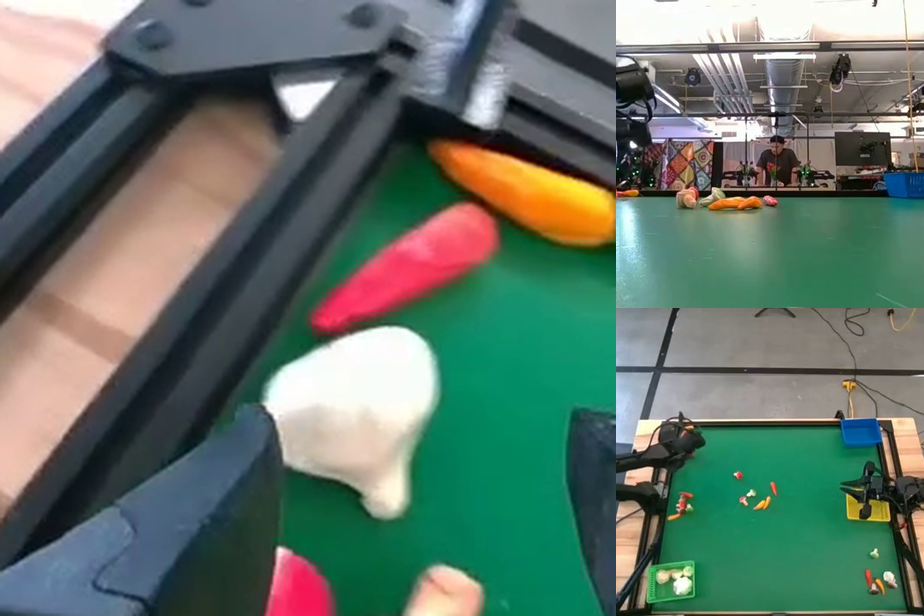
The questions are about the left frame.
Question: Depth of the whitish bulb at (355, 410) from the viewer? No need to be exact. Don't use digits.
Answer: One hundred sixty-one millimetres.

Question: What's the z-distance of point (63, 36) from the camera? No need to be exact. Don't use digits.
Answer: Two hundred thirty millimetres.

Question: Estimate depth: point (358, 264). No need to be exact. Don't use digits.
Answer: Two hundred three millimetres.

